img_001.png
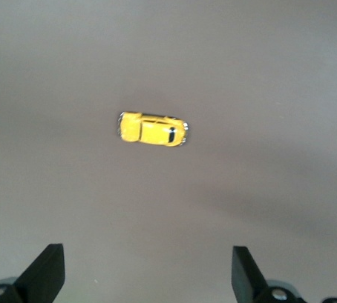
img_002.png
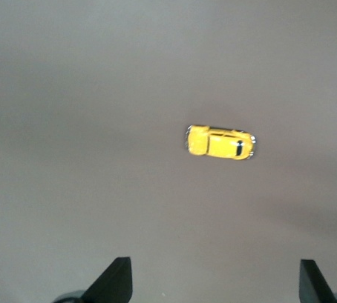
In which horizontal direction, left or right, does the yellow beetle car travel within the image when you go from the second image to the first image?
Left
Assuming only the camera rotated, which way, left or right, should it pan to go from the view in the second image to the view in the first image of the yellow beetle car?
Right
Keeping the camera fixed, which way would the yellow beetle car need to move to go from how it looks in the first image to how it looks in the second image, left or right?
Right
